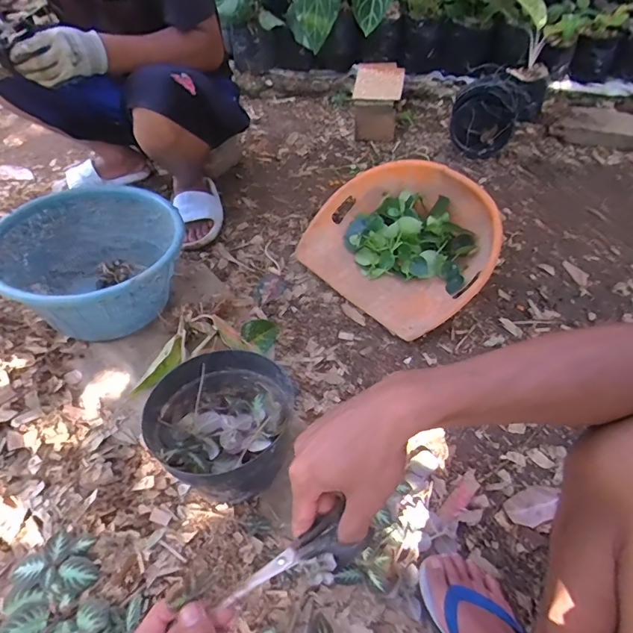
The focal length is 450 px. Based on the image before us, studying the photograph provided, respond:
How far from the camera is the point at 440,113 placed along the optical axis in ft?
5.197

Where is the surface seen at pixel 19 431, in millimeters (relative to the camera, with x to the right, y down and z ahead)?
(-504, 196, 768)

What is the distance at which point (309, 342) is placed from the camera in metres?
0.963

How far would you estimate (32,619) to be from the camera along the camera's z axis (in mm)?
599

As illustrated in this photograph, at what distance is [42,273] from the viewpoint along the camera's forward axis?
42.95 inches

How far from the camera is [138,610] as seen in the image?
568 mm

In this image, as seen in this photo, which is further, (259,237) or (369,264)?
(259,237)

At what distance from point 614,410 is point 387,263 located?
2.500 feet

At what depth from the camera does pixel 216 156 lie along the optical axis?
4.487 ft

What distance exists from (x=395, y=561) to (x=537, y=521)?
24.9 cm

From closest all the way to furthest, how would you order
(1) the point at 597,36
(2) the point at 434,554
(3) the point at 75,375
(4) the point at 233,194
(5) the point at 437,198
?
(2) the point at 434,554 < (3) the point at 75,375 < (5) the point at 437,198 < (4) the point at 233,194 < (1) the point at 597,36

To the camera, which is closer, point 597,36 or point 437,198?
point 437,198

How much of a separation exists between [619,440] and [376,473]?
0.175 meters

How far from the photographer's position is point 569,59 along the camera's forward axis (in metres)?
1.528

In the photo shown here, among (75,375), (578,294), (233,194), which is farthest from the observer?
(233,194)

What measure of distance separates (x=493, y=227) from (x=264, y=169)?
74.5 cm

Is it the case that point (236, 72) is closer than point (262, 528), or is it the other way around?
point (262, 528)

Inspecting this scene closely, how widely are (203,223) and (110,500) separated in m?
0.717

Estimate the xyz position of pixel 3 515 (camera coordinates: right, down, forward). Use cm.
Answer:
(-47.5, 30.2, 68.7)

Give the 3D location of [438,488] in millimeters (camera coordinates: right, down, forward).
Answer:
(202, 285, 751)

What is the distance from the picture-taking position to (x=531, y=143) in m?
1.402

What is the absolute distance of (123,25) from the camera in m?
1.004

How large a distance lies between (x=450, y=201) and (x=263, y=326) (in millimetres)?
553
